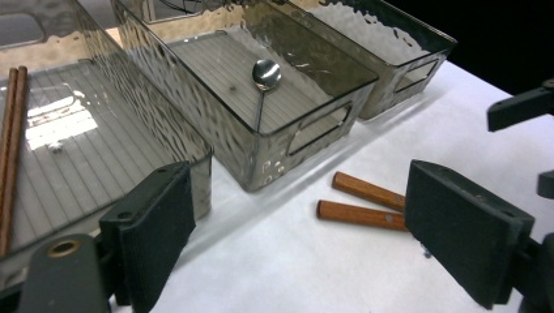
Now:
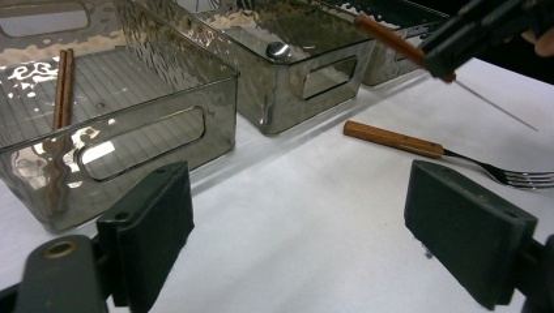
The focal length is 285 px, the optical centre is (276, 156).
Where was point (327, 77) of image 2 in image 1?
hidden
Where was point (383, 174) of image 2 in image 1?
[371, 242]
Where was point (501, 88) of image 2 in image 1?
hidden
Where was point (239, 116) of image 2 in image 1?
[218, 165]
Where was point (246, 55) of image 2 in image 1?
[227, 113]
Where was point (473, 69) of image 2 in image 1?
[474, 93]
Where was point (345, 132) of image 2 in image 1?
[334, 186]
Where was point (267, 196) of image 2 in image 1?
[243, 278]
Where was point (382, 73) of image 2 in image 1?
[378, 107]
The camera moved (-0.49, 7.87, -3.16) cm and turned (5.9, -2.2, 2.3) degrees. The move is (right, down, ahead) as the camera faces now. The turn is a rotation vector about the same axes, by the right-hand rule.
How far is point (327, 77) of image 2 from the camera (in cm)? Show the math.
In image 1: hidden, so can't triangulate
Estimated depth ≈ 37.2 cm
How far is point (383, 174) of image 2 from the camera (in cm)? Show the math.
In image 1: (371, 242)
Lens distortion: small
With the camera's turn undone = (371, 242) rotated by (-5.9, 2.2, -2.3) degrees = (391, 272)
Disparity in y = 272 − 174 = 98 px
Pixels from centre = 272 − 156 = 116 px
Depth = (focal length × move down − pixels from centre × move ahead) / disparity = (285 × 7.87 − 116 × (-3.16)) / 98 = (2242.95 − (-366.56)) / 98 = 2609.51 / 98 = 26.6 cm
